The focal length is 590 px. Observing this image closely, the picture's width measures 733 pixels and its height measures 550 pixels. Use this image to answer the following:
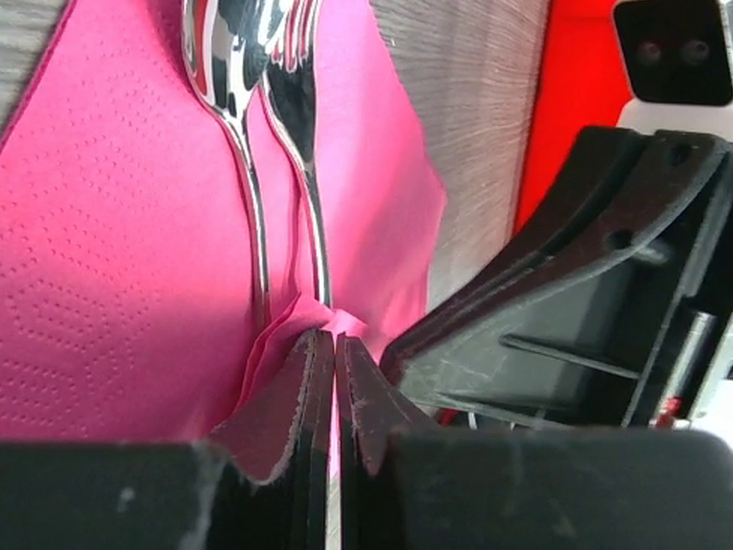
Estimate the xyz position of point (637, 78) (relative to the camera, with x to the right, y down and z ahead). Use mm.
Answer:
(103, -75, 225)

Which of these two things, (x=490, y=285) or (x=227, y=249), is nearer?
(x=227, y=249)

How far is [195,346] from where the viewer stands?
12.1cm

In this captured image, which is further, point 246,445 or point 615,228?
point 615,228

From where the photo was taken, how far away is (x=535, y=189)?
469 millimetres

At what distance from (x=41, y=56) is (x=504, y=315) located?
0.438ft

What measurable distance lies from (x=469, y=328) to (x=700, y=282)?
0.08m

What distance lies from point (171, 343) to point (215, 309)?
0.044 ft

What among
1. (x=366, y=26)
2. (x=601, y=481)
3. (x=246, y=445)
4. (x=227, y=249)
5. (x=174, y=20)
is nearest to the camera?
(x=601, y=481)

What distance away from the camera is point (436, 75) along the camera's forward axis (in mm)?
233

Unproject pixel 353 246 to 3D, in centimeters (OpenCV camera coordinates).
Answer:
(-0.4, -0.9, 18.7)

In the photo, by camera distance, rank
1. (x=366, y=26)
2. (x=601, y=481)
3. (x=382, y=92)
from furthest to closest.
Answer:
(x=382, y=92) → (x=366, y=26) → (x=601, y=481)

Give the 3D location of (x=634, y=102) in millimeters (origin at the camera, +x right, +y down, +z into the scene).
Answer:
(106, -68, 234)

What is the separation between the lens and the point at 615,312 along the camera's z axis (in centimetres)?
19.1

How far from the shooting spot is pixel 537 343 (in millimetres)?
181

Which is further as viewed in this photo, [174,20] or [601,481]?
[174,20]

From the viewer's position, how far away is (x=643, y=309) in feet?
0.61

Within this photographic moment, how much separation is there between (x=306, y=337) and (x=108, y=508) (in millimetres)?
108

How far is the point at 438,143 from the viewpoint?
0.822 ft

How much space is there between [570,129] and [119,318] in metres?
0.41

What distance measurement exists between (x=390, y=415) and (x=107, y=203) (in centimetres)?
5.7

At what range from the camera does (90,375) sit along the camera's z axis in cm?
9.6

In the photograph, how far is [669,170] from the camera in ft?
0.59
